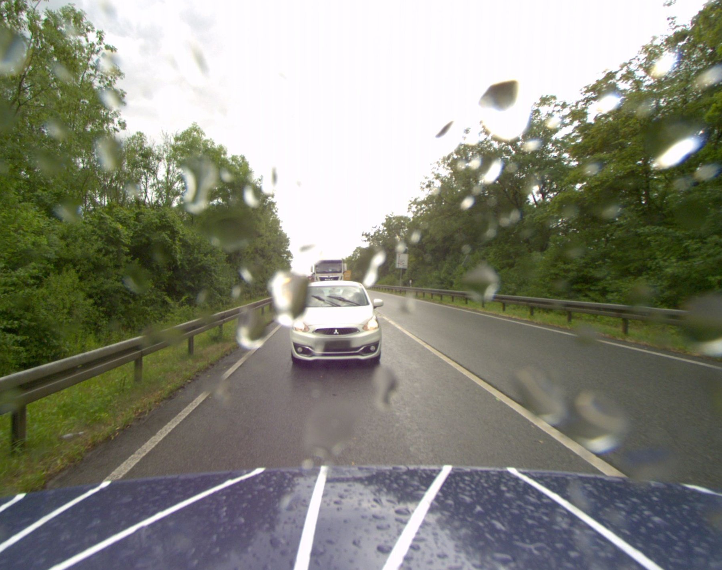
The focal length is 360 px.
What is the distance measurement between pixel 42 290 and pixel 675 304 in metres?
16.2

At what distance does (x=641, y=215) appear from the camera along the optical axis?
50.2 feet

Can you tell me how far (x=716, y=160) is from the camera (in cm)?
1043

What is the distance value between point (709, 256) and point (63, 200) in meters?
19.0

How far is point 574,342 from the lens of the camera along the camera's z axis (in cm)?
911

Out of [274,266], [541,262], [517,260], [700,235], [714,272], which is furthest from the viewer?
[274,266]

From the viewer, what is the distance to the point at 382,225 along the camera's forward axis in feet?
206

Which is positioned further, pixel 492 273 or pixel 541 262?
pixel 492 273

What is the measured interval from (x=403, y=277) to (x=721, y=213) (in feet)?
136

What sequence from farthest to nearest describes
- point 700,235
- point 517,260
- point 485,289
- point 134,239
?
point 517,260
point 485,289
point 134,239
point 700,235

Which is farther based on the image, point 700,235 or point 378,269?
point 378,269

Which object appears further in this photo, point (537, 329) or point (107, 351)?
point (537, 329)

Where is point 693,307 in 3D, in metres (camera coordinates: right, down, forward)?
(8.57, 0.59, 10.44)

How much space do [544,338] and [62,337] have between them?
439 inches

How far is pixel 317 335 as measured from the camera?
19.5 ft

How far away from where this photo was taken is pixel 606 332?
10899 millimetres

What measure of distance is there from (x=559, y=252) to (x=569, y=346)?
752cm

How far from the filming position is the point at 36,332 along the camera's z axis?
661 cm

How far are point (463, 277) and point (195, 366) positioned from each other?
852 inches

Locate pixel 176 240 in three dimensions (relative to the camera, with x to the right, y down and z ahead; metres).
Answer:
(-7.01, -1.67, 13.06)

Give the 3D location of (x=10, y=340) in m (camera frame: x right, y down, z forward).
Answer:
(-7.02, 1.10, 6.60)

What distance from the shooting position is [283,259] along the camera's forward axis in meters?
55.7

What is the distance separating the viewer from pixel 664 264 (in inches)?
471
